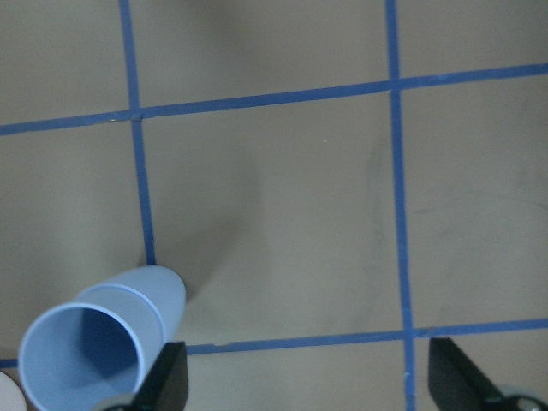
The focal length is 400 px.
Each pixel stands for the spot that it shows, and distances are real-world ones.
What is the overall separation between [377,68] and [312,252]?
0.593 feet

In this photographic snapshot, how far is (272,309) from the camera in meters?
0.393

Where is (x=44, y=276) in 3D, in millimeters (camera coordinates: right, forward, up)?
(-231, 398, -70)

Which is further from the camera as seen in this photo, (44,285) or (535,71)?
(44,285)

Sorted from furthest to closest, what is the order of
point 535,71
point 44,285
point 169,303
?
point 44,285, point 535,71, point 169,303

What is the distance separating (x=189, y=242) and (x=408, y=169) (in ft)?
0.720

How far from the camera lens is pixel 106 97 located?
1.226 ft

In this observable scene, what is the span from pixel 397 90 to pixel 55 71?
320 mm

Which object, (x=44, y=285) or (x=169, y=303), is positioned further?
(x=44, y=285)

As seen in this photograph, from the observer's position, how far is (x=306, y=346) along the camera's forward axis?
394 millimetres

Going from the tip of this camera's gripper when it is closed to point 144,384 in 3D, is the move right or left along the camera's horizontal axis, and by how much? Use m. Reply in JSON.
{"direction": "left", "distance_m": 0.050}

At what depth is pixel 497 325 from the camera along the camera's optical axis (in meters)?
0.385

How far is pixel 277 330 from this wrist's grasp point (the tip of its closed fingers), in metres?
0.243

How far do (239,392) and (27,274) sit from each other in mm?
244

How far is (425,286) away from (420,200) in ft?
0.274

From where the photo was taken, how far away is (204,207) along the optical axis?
0.384 m

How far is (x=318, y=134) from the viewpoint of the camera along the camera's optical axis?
371 mm

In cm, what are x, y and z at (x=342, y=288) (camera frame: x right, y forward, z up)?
(6.5, 38.7, -7.9)

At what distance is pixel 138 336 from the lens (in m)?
0.253

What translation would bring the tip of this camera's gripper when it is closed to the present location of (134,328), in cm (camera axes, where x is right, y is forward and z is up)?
(-10.1, 9.2, -1.9)

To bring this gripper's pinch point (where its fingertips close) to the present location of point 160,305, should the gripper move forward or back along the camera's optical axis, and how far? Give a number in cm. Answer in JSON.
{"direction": "forward", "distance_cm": 14.3}

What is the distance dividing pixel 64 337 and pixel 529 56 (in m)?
0.456

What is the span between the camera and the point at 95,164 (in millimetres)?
382

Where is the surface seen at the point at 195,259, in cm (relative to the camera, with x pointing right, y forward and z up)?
(-7.8, 39.0, -5.1)

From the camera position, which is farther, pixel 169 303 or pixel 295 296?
pixel 295 296

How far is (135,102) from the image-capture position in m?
0.373

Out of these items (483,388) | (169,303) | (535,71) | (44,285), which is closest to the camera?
(483,388)
